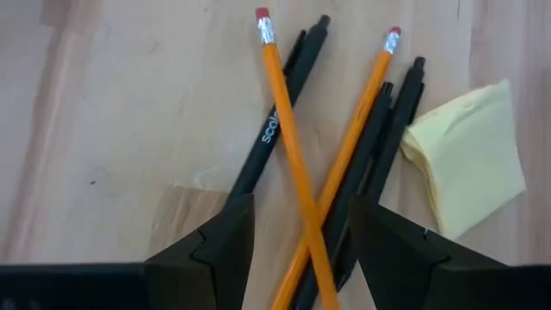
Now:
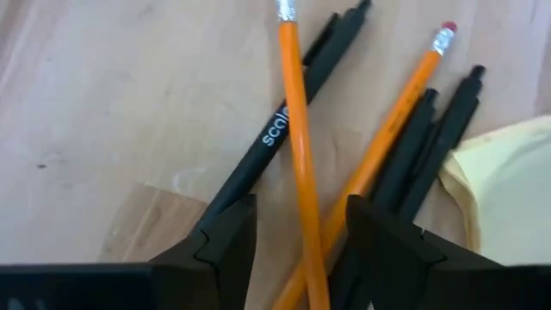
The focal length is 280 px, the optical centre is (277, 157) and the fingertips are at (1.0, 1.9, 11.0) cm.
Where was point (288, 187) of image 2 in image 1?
[285, 175]
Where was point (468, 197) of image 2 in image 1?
[424, 161]
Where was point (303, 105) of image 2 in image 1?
[288, 108]
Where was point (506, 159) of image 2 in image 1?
[448, 127]
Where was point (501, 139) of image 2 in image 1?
[443, 112]
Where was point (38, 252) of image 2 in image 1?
[100, 248]
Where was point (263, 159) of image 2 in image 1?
[264, 155]
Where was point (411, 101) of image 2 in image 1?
[371, 94]
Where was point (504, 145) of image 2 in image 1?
[445, 116]
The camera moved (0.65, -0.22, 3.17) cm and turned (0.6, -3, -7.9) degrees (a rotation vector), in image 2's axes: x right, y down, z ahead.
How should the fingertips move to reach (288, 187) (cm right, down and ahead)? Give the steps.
Same point in image 1: (285, 175)
Lens distortion: small
Without the rotation = (285, 175) rotated by (-0.6, 3, 7.9) degrees = (297, 180)
Parallax in x = 297 - 288 = 9 px, too small to triangulate
Estimated depth: about 11.5 cm
Right of the camera = (x - centre x) * depth / focal length = (288 - 277) * 11.5 / 280 = 0.5 cm
Down from the camera = (y - centre y) * depth / focal length = (187 - 157) * 11.5 / 280 = 1.2 cm
Offset = (right, down, depth) - fingertips = (0.5, 1.2, 11.5) - (1.0, 1.9, 11.0) = (-0.5, -0.7, 0.5) cm
Between the fingers? maybe
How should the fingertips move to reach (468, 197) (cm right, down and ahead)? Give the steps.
Same point in image 1: (424, 161)
Lens distortion: small
Without the rotation = (424, 161) rotated by (-0.6, 3, 7.9) degrees = (441, 186)
Parallax in x = 441 - 468 = -27 px
Pixels from centre = 441 - 277 = 164 px
Depth = (focal length * move right - pixels from centre * move ahead) / parallax = (280 * 0.65 - 164 * 3.17) / (-27) = (182 - 519.88) / (-27) = -337.88 / (-27) = 12.5 cm
Right of the camera = (x - centre x) * depth / focal length = (468 - 277) * 12.5 / 280 = 8.5 cm
Down from the camera = (y - centre y) * depth / focal length = (197 - 157) * 12.5 / 280 = 1.8 cm
Offset = (right, down, depth) - fingertips = (8.5, 1.8, 12.5) - (1.0, 1.9, 11.0) = (7.5, -0.1, 1.5) cm
Between the fingers? no
